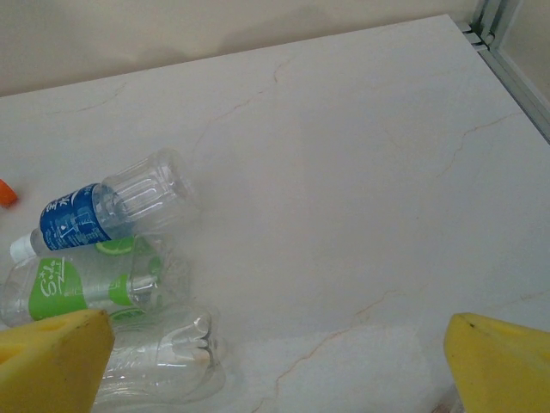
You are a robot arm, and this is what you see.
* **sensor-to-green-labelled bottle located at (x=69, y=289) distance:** 0.23 m
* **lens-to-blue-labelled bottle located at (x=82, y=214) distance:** 0.26 m
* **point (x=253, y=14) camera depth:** 0.44 m
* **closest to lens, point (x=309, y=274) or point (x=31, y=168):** Point (x=309, y=274)
